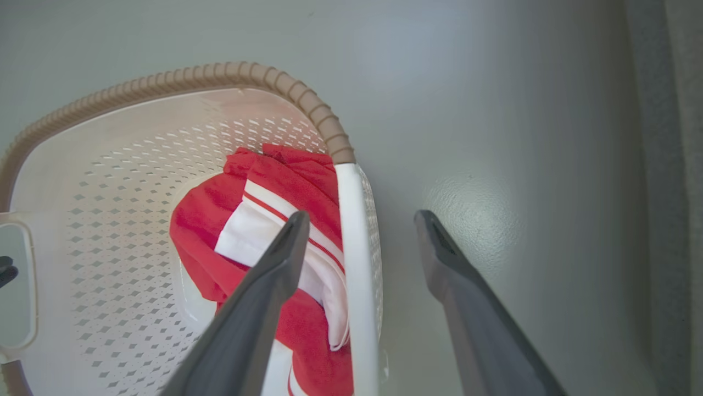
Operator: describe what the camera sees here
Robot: Two dark gripper fingers hover over a white perforated basket with red and white fabric inside, sitting on a smooth grey surface.
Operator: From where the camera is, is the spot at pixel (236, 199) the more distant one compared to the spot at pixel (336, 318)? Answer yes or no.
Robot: yes
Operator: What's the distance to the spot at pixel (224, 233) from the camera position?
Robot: 17.6 cm
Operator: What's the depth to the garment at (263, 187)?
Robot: 17.4 cm
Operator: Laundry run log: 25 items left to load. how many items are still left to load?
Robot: 25 items
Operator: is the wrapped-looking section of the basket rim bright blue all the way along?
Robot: No, that section is tan-brown.
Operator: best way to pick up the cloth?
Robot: pinch a raised fold, lift straight up
